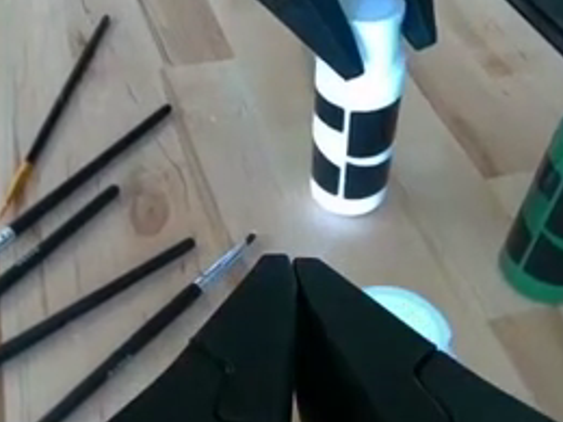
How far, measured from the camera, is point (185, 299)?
27.1cm

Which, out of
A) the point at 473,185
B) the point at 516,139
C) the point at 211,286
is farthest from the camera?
the point at 516,139

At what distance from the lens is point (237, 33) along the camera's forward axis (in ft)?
1.321

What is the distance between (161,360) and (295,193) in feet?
0.335

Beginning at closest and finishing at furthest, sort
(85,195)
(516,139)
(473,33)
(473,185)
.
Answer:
(85,195), (473,185), (516,139), (473,33)

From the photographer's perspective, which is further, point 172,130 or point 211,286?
point 172,130

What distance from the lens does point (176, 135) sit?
0.341 metres

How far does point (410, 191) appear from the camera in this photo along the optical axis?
325 mm

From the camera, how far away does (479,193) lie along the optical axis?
328 mm

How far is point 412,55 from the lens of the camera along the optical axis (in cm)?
39.9

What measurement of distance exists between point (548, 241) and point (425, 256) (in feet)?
0.171

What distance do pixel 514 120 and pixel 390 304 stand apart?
23.5 cm

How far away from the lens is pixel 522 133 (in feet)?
1.178

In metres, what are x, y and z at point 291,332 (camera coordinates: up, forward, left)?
(-0.014, 0.082, -0.001)

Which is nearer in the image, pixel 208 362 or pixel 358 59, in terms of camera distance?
pixel 208 362

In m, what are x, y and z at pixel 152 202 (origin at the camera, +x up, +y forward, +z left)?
(0.004, 0.309, 0.058)

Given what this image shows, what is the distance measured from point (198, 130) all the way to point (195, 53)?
0.065 m

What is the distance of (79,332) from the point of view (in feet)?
0.861

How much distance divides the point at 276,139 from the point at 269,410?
28.5 centimetres

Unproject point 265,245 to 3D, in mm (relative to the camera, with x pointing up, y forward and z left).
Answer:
(-14, 298, 7)

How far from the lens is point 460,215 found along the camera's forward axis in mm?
318

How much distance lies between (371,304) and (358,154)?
0.195m

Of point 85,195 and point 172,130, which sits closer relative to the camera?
point 85,195
